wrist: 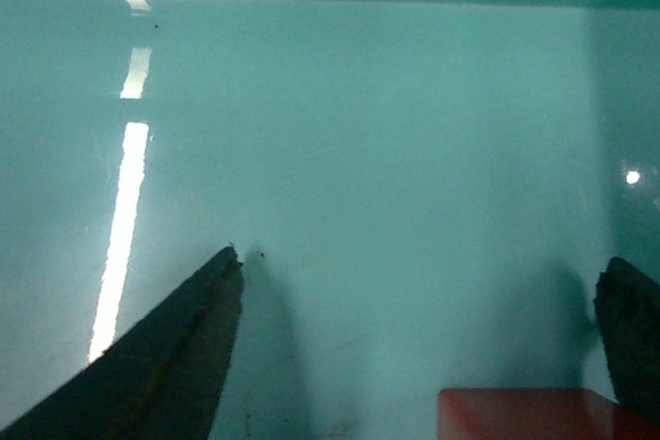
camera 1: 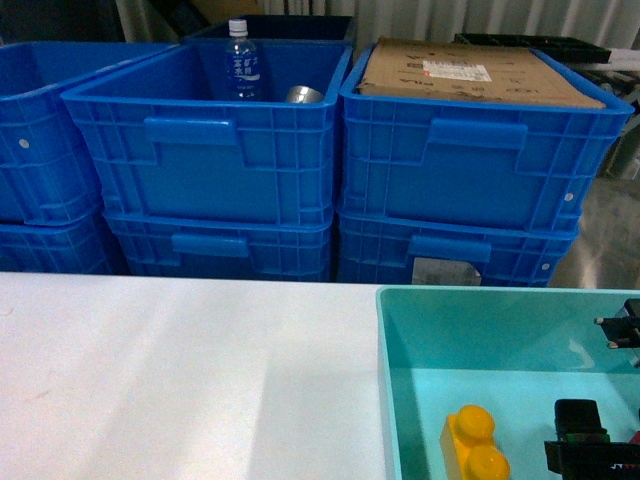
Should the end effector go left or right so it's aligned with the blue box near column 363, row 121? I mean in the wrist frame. left
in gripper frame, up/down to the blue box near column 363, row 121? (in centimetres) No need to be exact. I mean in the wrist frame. 2 centimeters up
